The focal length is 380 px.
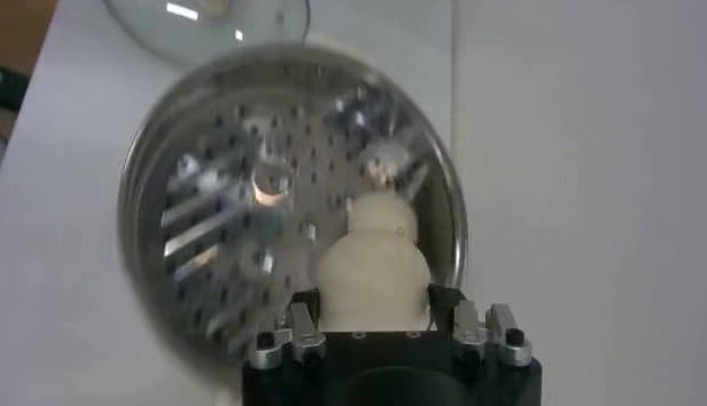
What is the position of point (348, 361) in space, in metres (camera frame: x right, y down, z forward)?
(-0.002, 0.063, 0.149)

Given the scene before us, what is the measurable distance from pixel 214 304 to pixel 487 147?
0.476 metres

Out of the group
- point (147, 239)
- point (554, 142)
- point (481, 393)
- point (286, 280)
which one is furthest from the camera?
point (554, 142)

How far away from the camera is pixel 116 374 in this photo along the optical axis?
404mm

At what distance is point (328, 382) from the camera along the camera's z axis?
0.139 metres

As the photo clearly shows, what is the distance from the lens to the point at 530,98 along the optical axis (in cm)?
55.3

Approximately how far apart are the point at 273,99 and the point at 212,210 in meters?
0.124

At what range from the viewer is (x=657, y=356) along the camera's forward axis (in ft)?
1.137

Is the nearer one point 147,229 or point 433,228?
point 147,229

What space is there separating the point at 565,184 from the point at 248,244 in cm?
38.8

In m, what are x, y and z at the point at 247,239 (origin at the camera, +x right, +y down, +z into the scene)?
(-0.096, 0.033, 0.346)

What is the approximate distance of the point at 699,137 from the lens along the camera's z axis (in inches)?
14.05

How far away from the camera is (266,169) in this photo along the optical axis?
1.201 feet

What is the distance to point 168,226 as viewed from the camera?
1.040 ft

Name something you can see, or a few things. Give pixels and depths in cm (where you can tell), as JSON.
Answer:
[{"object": "steamer", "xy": [215, 228], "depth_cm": 33.5}, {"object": "glass cover", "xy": [195, 9]}]

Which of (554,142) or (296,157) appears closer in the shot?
(296,157)

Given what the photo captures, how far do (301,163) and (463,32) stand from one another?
1.711ft

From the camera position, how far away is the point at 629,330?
370mm
